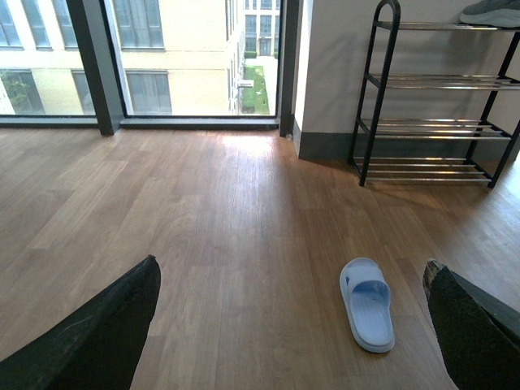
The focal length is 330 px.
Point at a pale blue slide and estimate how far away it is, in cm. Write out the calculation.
Position in the image: (366, 290)
Opposite edges: (357, 259), (381, 352)
Size in pixels = sqrt((381 - 357)**2 + (352 - 259)**2) = 96 px
Real size ~ 21.7 cm
Distance from the camera = focal length * real size / size in pixels = 330 * 21.7 / 96 = 74.6 cm
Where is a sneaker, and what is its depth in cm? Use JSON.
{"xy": [490, 12], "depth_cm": 100.0}
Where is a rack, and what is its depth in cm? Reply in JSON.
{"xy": [486, 130], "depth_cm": 129.8}
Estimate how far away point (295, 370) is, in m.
0.597
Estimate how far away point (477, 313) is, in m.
0.076
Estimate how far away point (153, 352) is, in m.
0.623
